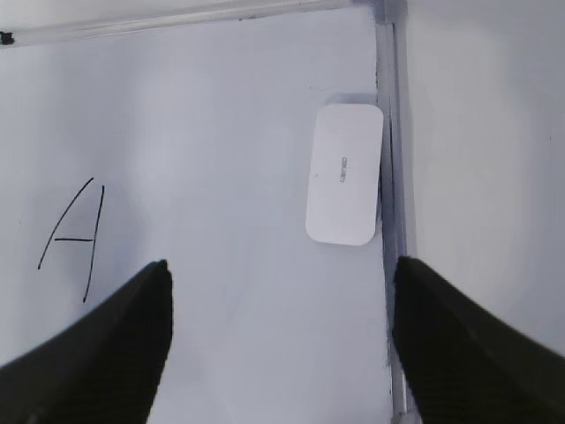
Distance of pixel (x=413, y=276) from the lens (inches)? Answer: 4.1
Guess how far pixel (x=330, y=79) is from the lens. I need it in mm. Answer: 447
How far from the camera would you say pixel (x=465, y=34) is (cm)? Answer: 42.9
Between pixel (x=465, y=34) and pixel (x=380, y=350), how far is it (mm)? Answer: 312
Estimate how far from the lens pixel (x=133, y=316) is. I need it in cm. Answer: 9.3
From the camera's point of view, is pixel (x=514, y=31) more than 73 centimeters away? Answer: No.
